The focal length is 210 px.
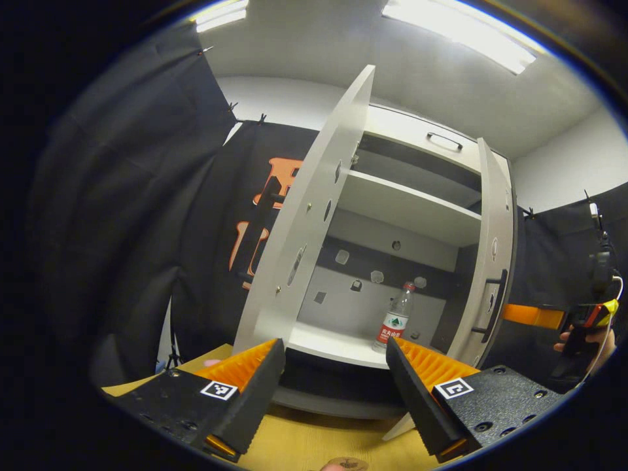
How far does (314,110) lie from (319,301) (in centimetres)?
199.1

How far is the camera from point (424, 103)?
1634 mm

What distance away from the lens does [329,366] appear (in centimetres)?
56.6

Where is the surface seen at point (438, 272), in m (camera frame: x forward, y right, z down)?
(0.626, 0.432, 0.147)

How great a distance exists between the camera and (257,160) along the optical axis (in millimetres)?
949

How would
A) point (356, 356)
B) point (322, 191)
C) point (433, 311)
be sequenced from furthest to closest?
1. point (433, 311)
2. point (356, 356)
3. point (322, 191)

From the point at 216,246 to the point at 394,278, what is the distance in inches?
28.46

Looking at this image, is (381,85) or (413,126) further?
(381,85)

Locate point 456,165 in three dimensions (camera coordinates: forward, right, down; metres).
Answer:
(0.465, 0.401, -0.232)

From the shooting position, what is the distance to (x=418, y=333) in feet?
1.94

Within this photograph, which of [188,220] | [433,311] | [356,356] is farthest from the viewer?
[188,220]

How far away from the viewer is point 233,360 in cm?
9.9

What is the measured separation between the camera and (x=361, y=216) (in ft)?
2.28

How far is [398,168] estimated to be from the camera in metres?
0.61

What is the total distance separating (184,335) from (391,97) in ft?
9.89

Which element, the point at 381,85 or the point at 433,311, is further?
the point at 381,85

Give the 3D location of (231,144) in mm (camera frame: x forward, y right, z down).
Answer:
(972, -459, -556)

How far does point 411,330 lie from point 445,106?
2407 mm

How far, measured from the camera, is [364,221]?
0.69 m

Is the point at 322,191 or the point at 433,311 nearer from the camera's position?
the point at 322,191

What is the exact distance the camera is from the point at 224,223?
0.86 meters

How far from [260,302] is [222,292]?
0.74 metres

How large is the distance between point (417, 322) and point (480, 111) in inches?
92.61
